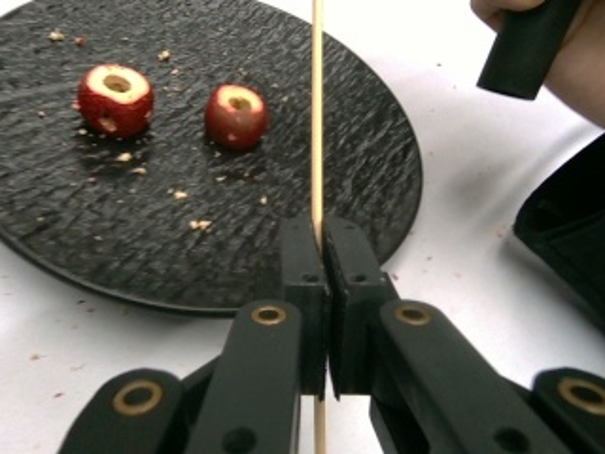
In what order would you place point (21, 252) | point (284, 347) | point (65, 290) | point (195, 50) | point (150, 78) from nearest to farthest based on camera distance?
point (284, 347), point (21, 252), point (65, 290), point (150, 78), point (195, 50)

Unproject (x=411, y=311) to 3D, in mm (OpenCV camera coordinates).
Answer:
(19, 15, 72)

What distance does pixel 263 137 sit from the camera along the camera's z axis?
0.204 metres

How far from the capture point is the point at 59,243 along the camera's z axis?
0.129m

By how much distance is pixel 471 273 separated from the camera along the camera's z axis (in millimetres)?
206

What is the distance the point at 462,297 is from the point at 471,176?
0.293ft

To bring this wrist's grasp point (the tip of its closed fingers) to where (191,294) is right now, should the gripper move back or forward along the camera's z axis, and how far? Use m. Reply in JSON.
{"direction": "forward", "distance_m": 0.018}

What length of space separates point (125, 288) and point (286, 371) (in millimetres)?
86

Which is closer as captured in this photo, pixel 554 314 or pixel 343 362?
pixel 343 362

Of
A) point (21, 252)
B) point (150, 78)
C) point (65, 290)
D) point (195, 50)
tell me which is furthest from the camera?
point (195, 50)

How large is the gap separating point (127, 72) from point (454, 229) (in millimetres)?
176

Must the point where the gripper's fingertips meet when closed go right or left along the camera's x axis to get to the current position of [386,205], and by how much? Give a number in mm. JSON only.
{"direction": "right", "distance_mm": 36}

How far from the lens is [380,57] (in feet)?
1.000

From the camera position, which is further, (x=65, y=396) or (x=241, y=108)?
(x=241, y=108)

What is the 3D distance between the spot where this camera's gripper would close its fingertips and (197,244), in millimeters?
56

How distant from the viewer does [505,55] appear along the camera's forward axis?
16.7 centimetres

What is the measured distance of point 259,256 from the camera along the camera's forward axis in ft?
0.511

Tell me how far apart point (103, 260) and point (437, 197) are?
6.86 inches

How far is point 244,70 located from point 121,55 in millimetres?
65

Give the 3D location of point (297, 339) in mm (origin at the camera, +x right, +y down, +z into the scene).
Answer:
(-1, 18, 65)

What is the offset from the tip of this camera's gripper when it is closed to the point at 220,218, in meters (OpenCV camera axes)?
(-0.035, -0.011, 0.051)

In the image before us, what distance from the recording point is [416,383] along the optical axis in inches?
2.24

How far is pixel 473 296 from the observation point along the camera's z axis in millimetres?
198

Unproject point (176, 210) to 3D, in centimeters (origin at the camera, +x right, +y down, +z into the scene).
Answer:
(-5.0, -0.6, 16.1)

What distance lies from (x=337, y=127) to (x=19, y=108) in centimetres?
14.7

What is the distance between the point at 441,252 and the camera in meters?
0.208
